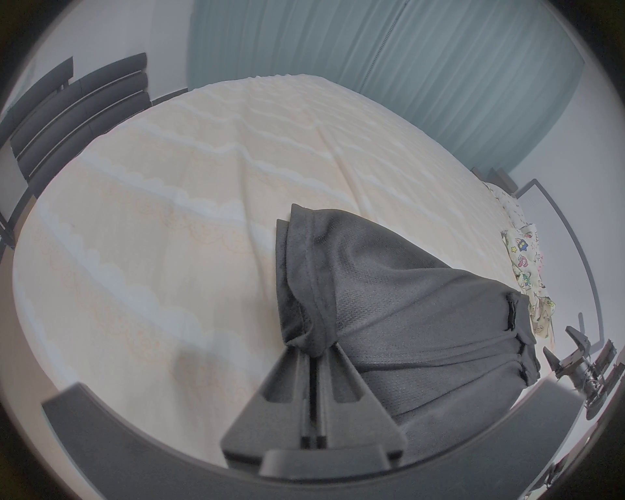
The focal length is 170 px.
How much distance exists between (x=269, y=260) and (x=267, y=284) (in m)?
0.02

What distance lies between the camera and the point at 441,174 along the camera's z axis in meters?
0.38

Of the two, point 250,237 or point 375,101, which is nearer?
point 250,237

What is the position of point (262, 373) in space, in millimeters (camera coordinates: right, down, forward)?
(-26, 64, 74)

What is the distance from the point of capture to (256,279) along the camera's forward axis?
0.10 metres

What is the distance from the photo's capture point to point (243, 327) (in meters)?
0.08

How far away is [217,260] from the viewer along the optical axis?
3.78 inches

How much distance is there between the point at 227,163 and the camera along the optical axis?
14.0 cm

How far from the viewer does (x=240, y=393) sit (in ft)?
0.21

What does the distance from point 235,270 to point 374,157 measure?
271mm

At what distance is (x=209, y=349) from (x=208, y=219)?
3.30 inches

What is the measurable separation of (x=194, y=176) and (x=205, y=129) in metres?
0.10

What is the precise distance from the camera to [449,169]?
48.6cm

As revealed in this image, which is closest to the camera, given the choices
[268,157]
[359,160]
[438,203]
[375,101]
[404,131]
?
[268,157]

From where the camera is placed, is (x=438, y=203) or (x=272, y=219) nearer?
(x=272, y=219)

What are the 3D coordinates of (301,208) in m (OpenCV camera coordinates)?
(-0.008, -0.034, 0.136)

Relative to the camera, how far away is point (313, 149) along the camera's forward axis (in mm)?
204

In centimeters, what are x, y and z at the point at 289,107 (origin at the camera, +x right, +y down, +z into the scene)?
(-4.5, -28.3, 27.5)

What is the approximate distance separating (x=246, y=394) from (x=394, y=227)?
18.7 centimetres

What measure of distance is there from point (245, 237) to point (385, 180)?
0.21 metres

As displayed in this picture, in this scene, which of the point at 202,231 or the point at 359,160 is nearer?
the point at 202,231

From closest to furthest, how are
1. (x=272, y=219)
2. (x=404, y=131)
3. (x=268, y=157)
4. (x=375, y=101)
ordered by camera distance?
(x=272, y=219)
(x=268, y=157)
(x=404, y=131)
(x=375, y=101)

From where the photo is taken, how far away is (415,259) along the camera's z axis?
145 mm
